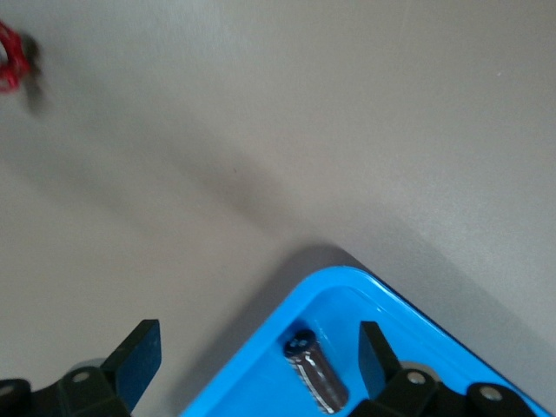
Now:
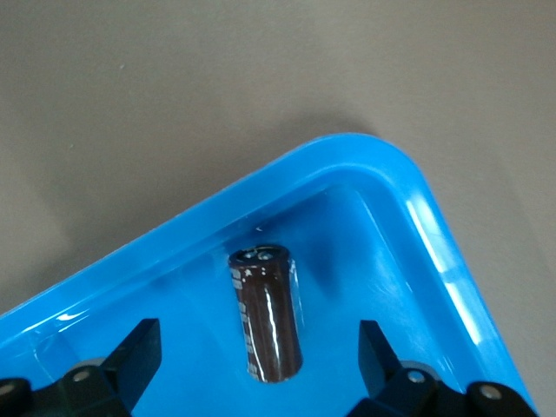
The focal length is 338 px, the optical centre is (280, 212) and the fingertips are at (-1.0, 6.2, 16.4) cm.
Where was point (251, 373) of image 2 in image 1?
[321, 411]
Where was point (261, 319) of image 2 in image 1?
[315, 380]
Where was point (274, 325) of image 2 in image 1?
[323, 381]
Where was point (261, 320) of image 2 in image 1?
[315, 381]
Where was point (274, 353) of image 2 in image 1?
[329, 396]
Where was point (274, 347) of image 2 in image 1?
[328, 393]
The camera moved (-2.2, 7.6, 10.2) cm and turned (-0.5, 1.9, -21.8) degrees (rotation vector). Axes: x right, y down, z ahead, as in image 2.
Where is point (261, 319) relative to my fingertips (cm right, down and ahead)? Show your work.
Same point in image 1: (315, 380)
Lens distortion: small
Without the rotation = (315, 380) rotated by (0.5, -1.9, 21.8) degrees = (240, 375)
Shift in y = 375 - 319 = 56 px
Pixels from centre = 375 - 212 = 163 px
Depth = (focal length * move down - pixels from centre * move ahead) / shift = (338 * 7.6 - 163 * 10.2) / 56 = (2568.8 - 1662.6) / 56 = 906.2 / 56 = 16.2 cm
Right of the camera = (x - centre x) * depth / focal length = (261 - 280) * 16.2 / 338 = -0.9 cm
Down from the camera = (y - centre y) * depth / focal length = (319 - 212) * 16.2 / 338 = 5.1 cm
From the fingertips = (right, down, depth) - fingertips = (-0.9, 5.1, 16.2) - (-1.0, 6.2, 16.4) = (0.1, -1.1, -0.2) cm
If I closed now, would that point be between the fingertips? maybe
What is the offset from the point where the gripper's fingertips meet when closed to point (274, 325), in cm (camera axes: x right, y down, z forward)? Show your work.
Same point in image 1: (323, 381)
Lens distortion: small
Without the rotation = (323, 381) rotated by (0.5, -1.9, 21.8) degrees = (247, 379)
Shift in y = 379 - 325 = 54 px
Pixels from centre = 379 - 212 = 167 px
Depth = (focal length * move down - pixels from centre * move ahead) / shift = (338 * 7.6 - 167 * 10.2) / 54 = (2568.8 - 1703.4) / 54 = 865.4 / 54 = 16.0 cm
Right of the camera = (x - centre x) * depth / focal length = (274 - 280) * 16.0 / 338 = -0.3 cm
Down from the camera = (y - centre y) * depth / focal length = (325 - 212) * 16.0 / 338 = 5.3 cm
From the fingertips = (right, down, depth) - fingertips = (-0.3, 5.3, 16.0) - (-1.0, 6.2, 16.4) = (0.7, -0.9, -0.4) cm
If I closed now, would that point be between the fingertips? yes
